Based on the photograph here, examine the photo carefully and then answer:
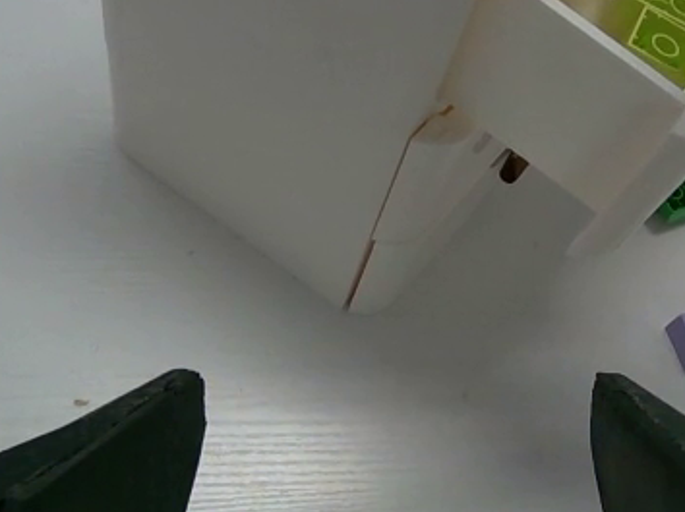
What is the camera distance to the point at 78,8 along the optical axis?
0.519m

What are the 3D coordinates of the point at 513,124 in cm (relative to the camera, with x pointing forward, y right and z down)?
(29.2, 6.6, -5.1)

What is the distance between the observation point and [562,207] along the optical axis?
0.507m

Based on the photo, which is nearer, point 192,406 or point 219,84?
point 192,406

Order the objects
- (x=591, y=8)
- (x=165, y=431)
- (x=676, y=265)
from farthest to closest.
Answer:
1. (x=676, y=265)
2. (x=591, y=8)
3. (x=165, y=431)

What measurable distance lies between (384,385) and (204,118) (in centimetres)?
16.8

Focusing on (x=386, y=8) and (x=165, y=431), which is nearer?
(x=165, y=431)

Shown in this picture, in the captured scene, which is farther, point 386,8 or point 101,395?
point 101,395

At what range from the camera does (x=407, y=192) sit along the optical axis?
0.337 m

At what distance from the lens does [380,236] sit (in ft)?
1.212

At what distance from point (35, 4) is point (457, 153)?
33.3 centimetres

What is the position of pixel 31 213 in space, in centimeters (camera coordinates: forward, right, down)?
(43.4, -16.8, -2.3)

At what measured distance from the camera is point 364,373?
417 mm

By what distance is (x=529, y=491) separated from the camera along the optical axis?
397 millimetres

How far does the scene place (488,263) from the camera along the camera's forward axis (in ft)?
1.547

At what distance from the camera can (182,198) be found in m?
0.456

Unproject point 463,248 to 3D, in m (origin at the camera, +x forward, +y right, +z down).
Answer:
(0.474, 0.076, -0.005)

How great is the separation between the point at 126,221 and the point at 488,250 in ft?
0.709

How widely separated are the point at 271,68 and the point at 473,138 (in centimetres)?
9.0

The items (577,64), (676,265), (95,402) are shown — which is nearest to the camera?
(577,64)

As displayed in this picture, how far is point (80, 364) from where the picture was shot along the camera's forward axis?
0.394 meters

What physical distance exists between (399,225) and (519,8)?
0.129 m

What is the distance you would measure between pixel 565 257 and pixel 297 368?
194 millimetres
